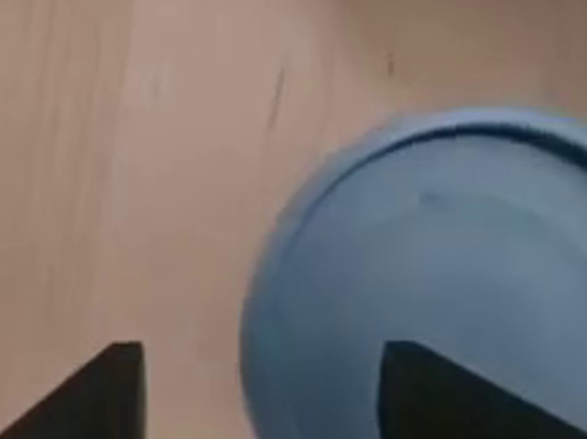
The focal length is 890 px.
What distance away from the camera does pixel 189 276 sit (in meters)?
0.20

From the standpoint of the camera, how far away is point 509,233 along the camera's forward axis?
124 mm

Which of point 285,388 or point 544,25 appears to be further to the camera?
point 544,25

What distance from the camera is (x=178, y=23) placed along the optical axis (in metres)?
0.20

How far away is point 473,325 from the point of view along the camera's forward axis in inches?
4.85

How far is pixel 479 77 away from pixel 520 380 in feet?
0.32

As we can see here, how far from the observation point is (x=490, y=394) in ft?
0.30

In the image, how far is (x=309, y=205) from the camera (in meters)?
0.12

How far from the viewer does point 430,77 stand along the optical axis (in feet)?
0.67

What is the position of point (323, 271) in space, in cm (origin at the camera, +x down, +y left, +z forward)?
(0.7, -0.4, 12.2)

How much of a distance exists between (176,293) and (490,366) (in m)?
0.10

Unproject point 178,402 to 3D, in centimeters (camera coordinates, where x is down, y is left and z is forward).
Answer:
(4.2, 2.6, 20.0)

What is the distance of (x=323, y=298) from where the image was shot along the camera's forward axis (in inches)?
4.79

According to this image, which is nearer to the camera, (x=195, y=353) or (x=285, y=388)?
(x=285, y=388)

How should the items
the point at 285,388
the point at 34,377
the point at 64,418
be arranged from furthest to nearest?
the point at 34,377 → the point at 285,388 → the point at 64,418

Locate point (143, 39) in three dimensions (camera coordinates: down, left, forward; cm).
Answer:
(-4.1, 3.5, 20.2)

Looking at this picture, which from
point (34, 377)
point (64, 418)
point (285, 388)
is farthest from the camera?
point (34, 377)

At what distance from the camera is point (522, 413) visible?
3.44 inches

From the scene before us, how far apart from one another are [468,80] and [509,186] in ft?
0.28

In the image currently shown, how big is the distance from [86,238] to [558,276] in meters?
0.11

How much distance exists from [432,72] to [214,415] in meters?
0.09
